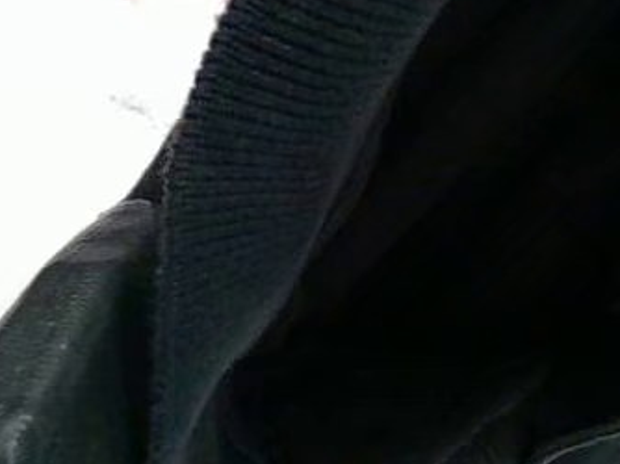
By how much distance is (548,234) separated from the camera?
106 millimetres

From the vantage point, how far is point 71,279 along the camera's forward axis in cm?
7.0

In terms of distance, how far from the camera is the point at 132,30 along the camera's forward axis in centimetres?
102.1

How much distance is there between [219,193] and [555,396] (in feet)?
0.247

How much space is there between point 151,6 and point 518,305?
1.035 metres

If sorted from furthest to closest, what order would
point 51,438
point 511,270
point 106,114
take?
point 106,114 > point 511,270 > point 51,438

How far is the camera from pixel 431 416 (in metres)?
0.117

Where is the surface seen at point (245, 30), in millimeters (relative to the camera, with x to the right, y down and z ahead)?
(-5, -16, 58)

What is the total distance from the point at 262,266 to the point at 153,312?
0.035ft

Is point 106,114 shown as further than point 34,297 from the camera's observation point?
Yes

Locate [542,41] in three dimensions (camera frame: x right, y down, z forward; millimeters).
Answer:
(30, -24, 92)

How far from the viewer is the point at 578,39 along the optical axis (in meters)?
0.092

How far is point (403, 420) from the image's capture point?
118 mm

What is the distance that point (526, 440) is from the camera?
0.122 m

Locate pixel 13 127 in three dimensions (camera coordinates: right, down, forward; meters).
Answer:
(-0.337, -0.121, 0.873)

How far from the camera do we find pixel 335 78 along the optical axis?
62mm

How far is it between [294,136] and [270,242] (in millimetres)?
10

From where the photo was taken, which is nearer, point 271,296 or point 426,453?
point 271,296

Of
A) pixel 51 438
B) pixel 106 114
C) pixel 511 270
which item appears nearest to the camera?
pixel 51 438

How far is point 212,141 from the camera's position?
60 mm

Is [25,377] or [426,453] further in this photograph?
[426,453]

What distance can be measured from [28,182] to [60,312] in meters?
0.829
